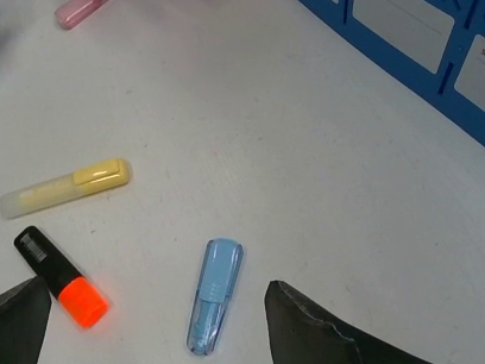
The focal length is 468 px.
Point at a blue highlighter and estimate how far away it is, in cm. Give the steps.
Pixel: (214, 295)
Opposite edges: (200, 354), (227, 240)
Size in pixels = sqrt((227 - 200)**2 + (354 - 240)**2) = 117 px
True size ~ 8.4 cm
Depth = focal length * true size / size in pixels = 468 * 8.4 / 117 = 33.6 cm
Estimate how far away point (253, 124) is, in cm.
39.3
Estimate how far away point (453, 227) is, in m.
0.320
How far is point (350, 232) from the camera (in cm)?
33.6
